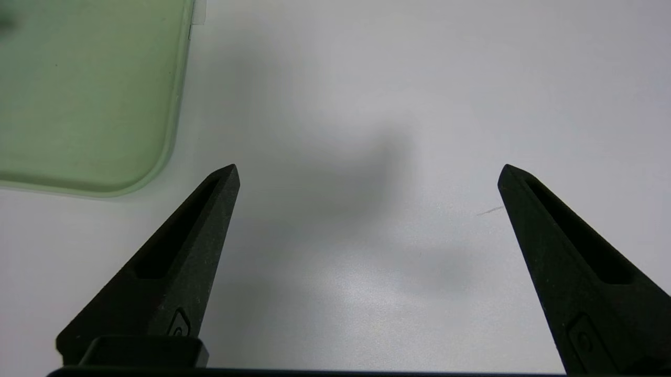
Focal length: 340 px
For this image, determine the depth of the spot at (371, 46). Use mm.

215 mm.

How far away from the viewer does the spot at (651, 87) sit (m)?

0.230 m.

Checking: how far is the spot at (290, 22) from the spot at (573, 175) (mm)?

208 mm.

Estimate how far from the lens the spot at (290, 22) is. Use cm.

21.1 cm.

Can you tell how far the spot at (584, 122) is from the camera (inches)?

8.8 in.

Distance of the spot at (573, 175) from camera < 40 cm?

Yes.

